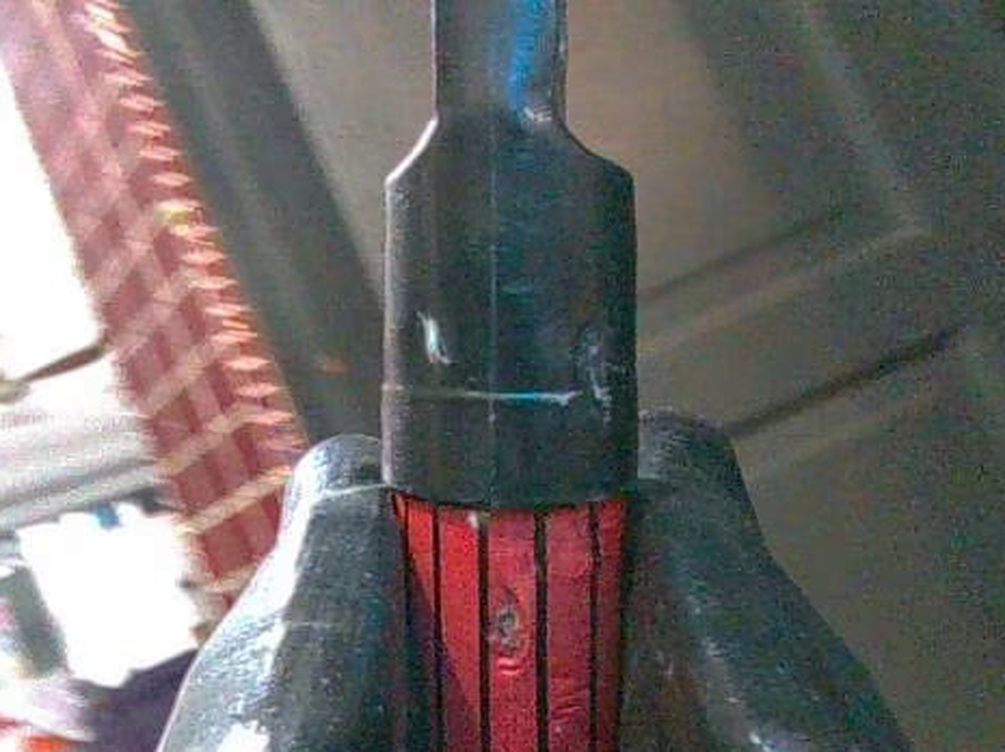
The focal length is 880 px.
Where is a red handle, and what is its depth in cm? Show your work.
Position in the image: (513, 621)
Edges: (431, 723), (614, 723)
Size in the image = 614 − 431 = 183 px
Real size ≈ 1.6 cm
Distance from the camera = focal length × real size ÷ size in the image = 880 × 1.6 ÷ 183 = 7.7 cm
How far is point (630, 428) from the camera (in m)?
0.074
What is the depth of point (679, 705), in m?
0.062
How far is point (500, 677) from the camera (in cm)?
7.4
